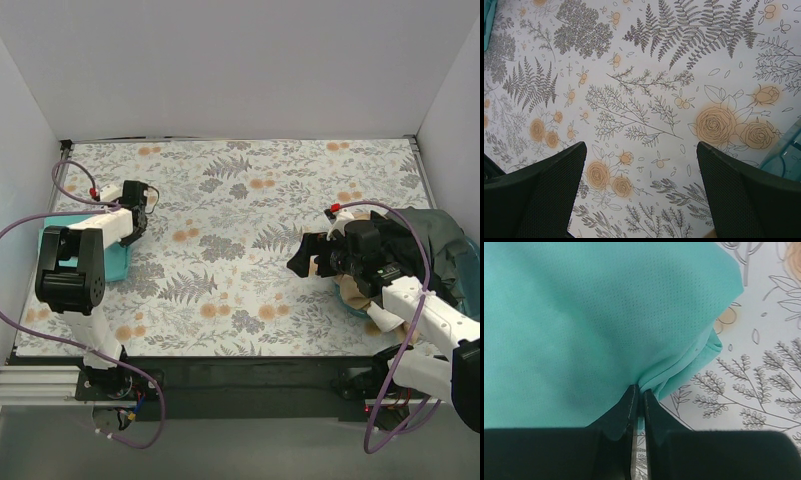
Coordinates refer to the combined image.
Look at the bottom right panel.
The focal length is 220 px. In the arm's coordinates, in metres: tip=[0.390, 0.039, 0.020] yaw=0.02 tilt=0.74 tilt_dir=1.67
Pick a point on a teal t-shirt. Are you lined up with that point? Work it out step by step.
Teal t-shirt: at (580, 314)
Spot straight below the gripper: (639, 392)
Offset right in the picture ≈ -0.042 m
Offset up in the picture ≈ 0.053 m
Picture right, in the arm's axes = (cos(yaw), sin(yaw)) = (cos(0.02), sin(0.02)) = (1.000, 0.020)
Picture up, in the arm's axes = (-sin(yaw), cos(yaw)) = (-0.020, 1.000)
Move = offset right * picture right + offset up * picture up = -0.042 * (1.000, 0.020) + 0.053 * (-0.020, 1.000) = (-0.043, 0.052) m
New position = tip + move = (0.390, 0.039) + (-0.043, 0.052) = (0.347, 0.091) m
Distance to move = sqrt((-0.043)^2 + 0.052^2) = 0.067 m
Lined up (within 0.02 m)? 0.067 >= 0.02, so no
